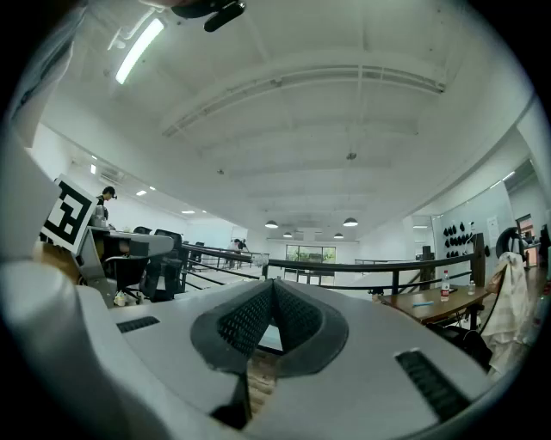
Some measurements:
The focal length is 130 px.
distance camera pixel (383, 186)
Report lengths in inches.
141.9 inches.
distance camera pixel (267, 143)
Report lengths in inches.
115.6 inches.
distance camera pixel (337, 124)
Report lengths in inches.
85.7 inches.
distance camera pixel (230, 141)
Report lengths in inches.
114.3 inches.
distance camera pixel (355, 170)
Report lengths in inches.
130.9 inches.
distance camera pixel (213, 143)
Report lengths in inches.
116.5 inches.
